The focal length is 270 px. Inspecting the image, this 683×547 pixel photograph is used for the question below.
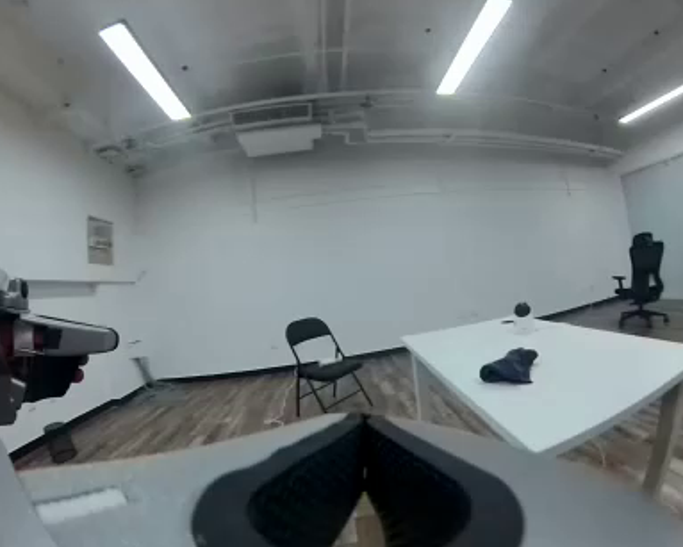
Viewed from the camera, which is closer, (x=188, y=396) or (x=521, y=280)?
(x=188, y=396)

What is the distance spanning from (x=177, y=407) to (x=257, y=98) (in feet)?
10.948

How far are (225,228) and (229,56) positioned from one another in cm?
184.3

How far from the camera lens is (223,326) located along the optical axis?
3146 millimetres

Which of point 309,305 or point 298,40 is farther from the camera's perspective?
point 309,305

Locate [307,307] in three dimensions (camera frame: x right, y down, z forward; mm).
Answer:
(-403, 400, 3188)

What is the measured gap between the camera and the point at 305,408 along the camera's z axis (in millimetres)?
2082

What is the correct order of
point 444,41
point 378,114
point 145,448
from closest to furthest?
point 145,448 → point 444,41 → point 378,114

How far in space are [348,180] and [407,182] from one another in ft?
2.398

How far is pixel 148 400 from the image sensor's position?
2.536m

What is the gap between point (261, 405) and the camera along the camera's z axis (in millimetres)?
2258

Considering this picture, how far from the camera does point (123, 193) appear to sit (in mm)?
2860

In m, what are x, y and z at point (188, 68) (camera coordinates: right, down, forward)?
(-1.438, -1.900, 2.028)

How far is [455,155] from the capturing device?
10.699 ft

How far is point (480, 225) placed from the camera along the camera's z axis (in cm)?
329.7

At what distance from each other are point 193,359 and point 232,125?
8.942ft

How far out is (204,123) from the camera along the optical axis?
8.347ft
